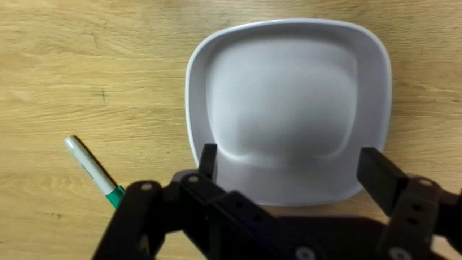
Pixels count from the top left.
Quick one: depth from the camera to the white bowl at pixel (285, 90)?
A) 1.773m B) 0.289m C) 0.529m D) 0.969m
B)
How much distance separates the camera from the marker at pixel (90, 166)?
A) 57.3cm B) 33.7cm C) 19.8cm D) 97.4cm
B)
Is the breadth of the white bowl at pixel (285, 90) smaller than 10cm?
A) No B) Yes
A)
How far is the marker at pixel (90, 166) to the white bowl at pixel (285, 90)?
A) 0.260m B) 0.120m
A)
